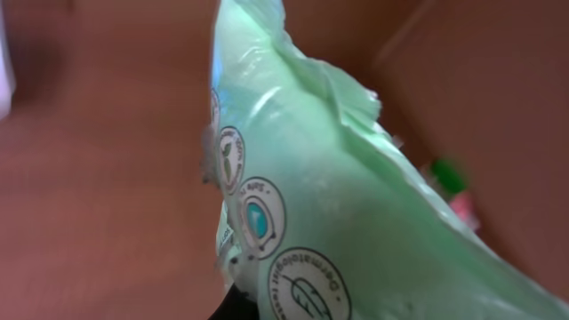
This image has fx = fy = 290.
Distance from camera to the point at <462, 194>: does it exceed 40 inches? No.
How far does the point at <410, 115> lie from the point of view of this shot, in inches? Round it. 28 inches.
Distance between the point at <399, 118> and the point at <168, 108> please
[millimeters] 528 millimeters.
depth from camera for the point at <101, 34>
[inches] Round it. 15 inches.
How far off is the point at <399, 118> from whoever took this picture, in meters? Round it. 0.68 meters.
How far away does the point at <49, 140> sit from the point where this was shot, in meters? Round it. 0.28 meters.
